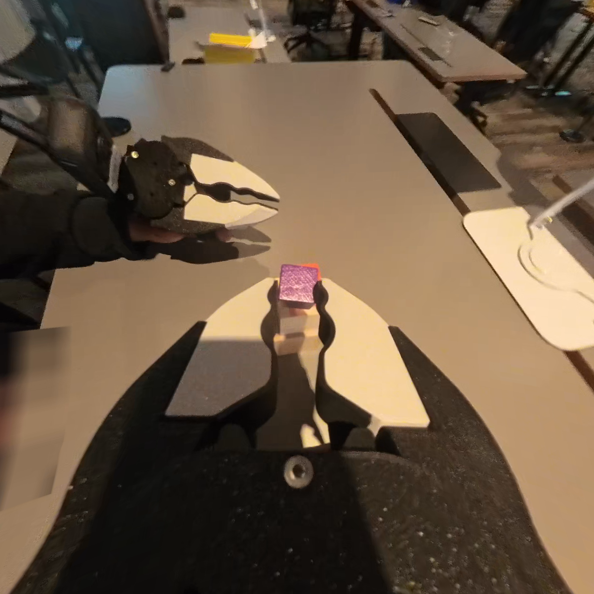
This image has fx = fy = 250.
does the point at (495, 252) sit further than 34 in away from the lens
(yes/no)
no
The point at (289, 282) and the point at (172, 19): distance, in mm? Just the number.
2841
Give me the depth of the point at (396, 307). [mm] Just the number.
312
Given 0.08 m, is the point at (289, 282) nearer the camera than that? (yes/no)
no
